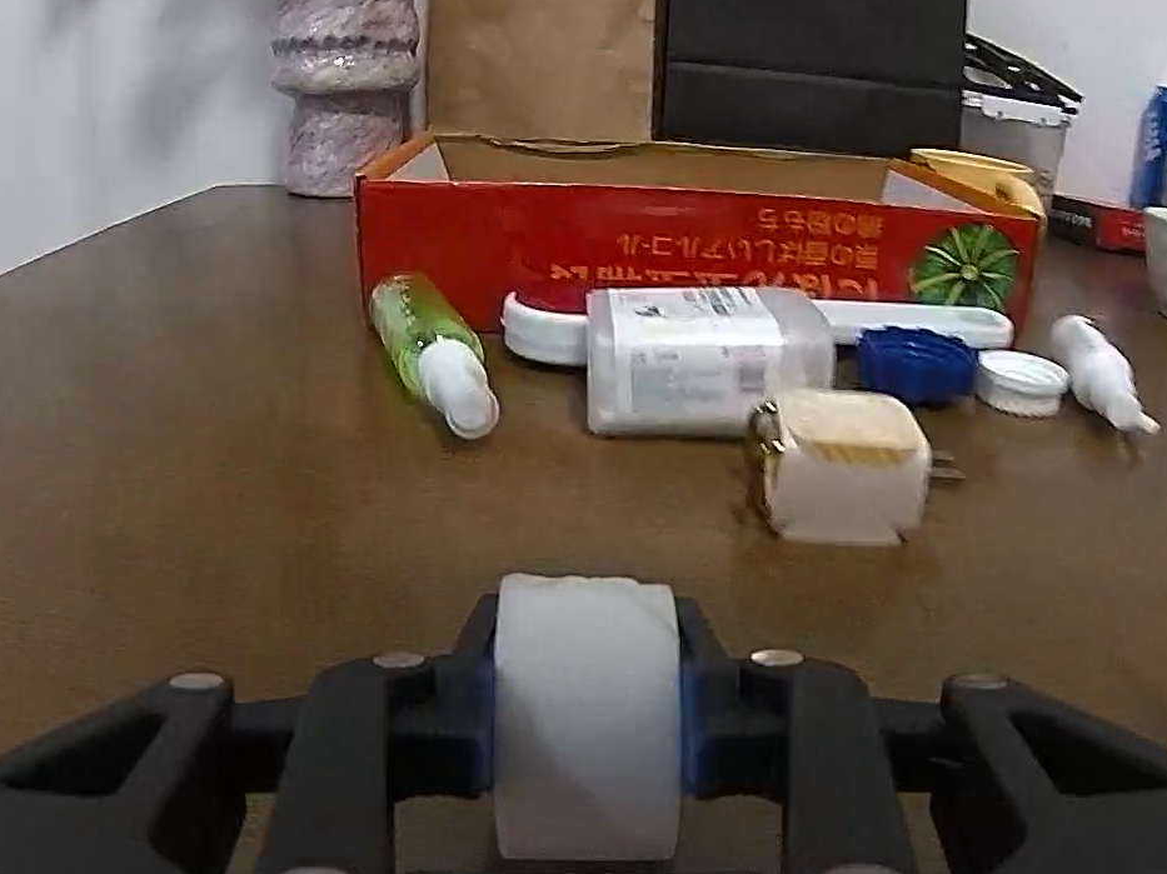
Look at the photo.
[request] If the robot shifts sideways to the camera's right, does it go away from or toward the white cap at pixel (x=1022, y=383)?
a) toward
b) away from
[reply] a
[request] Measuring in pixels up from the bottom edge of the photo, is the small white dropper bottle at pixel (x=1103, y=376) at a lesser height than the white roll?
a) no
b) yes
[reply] a
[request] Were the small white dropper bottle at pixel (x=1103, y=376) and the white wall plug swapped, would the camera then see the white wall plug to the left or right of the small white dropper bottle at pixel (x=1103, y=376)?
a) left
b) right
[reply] b
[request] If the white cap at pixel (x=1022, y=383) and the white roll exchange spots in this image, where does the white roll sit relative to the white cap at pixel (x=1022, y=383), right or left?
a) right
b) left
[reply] a
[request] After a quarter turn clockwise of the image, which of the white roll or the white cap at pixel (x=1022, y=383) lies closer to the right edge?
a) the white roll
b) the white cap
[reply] b
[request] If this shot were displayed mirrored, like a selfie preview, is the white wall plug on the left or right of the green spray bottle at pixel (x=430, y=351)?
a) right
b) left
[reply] b
